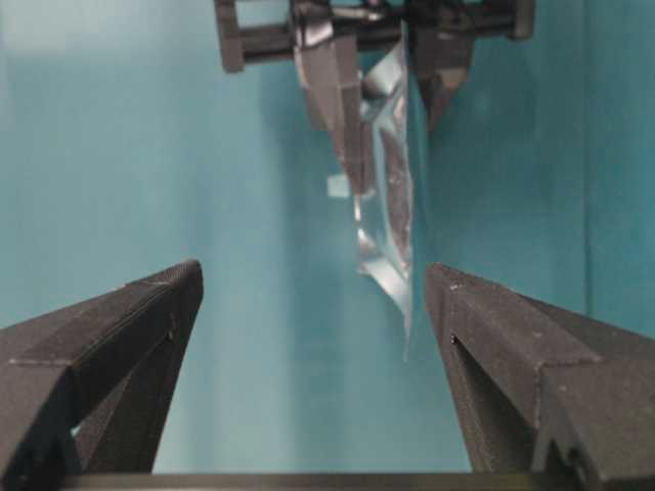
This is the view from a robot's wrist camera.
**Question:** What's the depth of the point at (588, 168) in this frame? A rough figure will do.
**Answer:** about 414 millimetres

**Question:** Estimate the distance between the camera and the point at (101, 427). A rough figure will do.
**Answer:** about 121 millimetres

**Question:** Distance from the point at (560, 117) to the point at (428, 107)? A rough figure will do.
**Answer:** about 128 millimetres

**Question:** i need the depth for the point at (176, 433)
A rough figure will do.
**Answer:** about 413 millimetres

